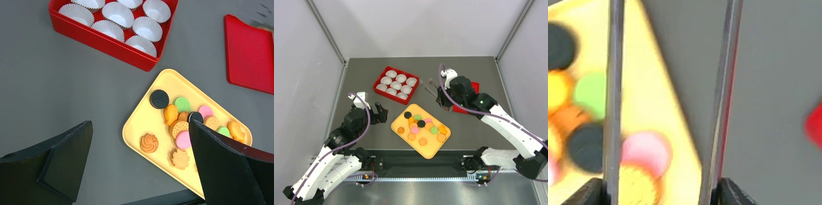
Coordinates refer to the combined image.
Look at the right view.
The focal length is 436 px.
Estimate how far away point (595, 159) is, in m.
0.377
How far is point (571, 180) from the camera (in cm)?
39.4
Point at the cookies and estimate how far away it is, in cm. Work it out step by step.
Location: (583, 148)
Edges: (584, 123), (584, 171)
Size in pixels = 171 - 123 = 48 px
Physical size ~ 4.2 cm
Depth = focal length * physical size / size in pixels = 436 * 4.2 / 48 = 38.1 cm
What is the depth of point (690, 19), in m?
0.390
